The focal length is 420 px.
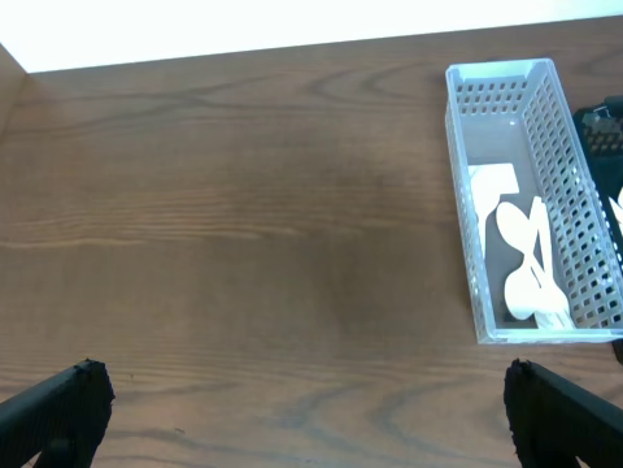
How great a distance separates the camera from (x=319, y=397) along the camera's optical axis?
0.46 metres

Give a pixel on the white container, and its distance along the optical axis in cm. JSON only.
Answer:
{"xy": [571, 195], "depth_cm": 46.6}

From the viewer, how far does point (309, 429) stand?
0.45 meters

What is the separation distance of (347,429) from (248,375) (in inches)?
4.86

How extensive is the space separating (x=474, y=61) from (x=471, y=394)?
480 mm

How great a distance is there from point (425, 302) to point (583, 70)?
1.401 ft

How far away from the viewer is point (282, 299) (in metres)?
0.51

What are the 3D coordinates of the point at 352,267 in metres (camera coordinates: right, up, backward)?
(0.050, -0.041, -0.521)

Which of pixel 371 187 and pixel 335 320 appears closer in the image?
pixel 335 320

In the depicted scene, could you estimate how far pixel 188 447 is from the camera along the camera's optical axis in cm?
45.1

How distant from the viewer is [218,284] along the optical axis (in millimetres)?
530

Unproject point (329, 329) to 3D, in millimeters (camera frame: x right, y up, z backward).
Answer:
(20, -111, -491)

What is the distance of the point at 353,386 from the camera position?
0.46 m

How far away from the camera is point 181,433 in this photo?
0.46 meters

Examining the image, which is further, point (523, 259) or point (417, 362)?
point (523, 259)

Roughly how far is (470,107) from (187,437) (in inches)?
21.38

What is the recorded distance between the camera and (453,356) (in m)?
0.46

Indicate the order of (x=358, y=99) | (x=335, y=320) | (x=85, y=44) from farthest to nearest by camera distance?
(x=85, y=44) → (x=358, y=99) → (x=335, y=320)
